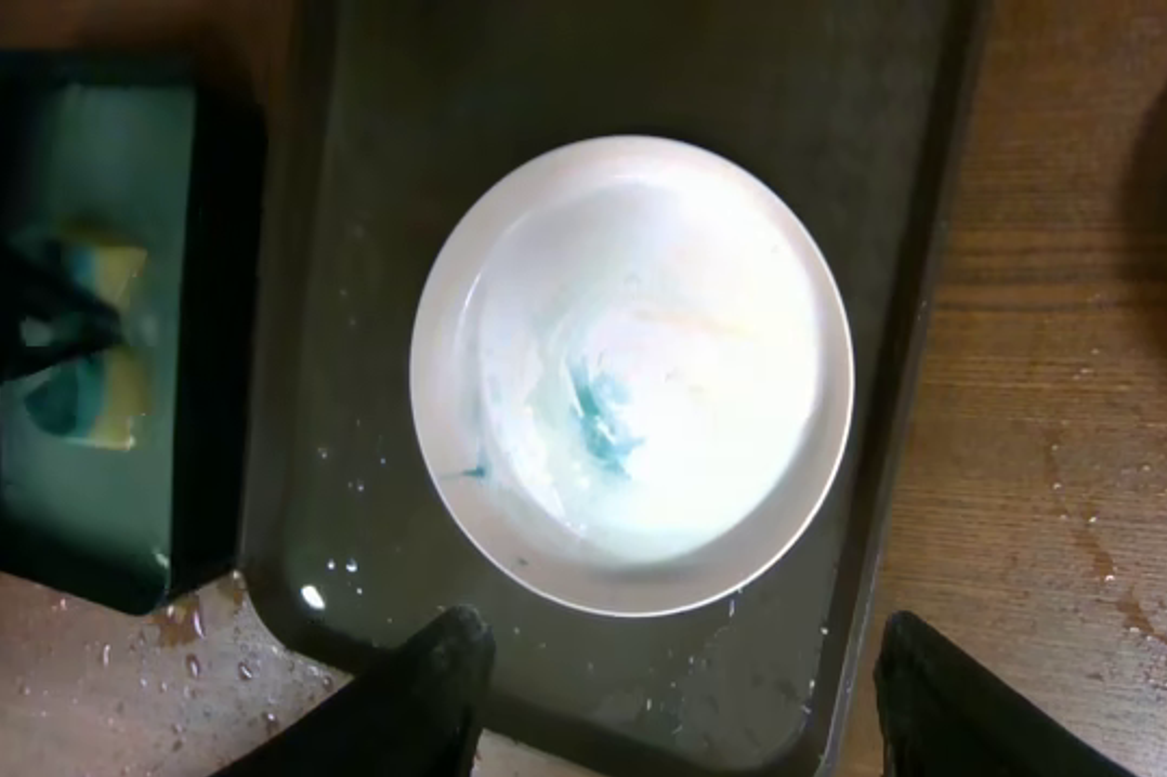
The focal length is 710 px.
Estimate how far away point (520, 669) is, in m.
0.316
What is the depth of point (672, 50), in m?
0.287
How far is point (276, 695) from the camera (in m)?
0.364
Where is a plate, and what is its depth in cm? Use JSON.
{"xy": [633, 347], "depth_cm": 28.8}
